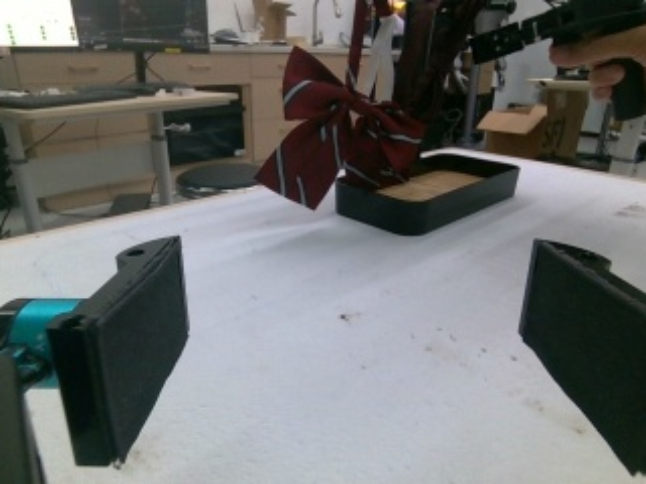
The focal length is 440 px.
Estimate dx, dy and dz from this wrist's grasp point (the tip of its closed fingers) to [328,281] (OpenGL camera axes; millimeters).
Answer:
(-3, -18, -174)

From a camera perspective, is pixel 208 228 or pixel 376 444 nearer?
pixel 376 444

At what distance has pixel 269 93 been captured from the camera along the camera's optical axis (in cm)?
288.9

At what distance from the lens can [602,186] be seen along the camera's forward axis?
51.5 cm

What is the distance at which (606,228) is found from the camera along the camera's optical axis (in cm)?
38.6

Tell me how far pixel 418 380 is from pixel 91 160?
1.840 m

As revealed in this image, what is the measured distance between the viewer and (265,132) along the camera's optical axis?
2.965m

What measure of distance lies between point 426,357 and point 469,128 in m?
3.504

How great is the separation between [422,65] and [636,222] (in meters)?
0.241

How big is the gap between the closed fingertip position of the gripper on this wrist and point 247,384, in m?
0.108

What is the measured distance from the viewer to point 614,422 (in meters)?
0.070

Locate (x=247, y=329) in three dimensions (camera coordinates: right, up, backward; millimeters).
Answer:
(-41, -47, -235)

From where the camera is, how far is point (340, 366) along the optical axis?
20.9cm

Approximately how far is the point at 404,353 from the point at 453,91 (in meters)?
3.637

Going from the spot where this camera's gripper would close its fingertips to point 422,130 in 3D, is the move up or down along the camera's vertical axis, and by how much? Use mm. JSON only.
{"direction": "up", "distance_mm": 101}

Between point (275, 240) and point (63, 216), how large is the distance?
226.2 centimetres

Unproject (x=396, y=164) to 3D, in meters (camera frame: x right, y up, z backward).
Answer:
(0.061, 0.065, -0.367)

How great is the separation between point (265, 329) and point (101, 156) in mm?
1789

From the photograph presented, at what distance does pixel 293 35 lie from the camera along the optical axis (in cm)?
316.3

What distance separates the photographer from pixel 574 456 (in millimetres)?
164

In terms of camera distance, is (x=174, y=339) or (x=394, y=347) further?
(x=394, y=347)

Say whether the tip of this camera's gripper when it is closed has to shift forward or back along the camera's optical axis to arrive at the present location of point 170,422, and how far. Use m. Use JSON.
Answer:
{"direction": "forward", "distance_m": 0.060}

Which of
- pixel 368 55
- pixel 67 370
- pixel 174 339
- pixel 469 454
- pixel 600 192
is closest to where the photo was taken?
pixel 67 370

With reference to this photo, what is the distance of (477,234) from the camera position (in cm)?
36.7

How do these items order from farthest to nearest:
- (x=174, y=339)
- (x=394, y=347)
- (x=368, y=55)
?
(x=368, y=55) > (x=394, y=347) > (x=174, y=339)

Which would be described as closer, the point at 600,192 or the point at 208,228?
the point at 208,228

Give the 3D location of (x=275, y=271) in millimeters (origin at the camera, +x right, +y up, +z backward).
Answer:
(-33, -20, -301)
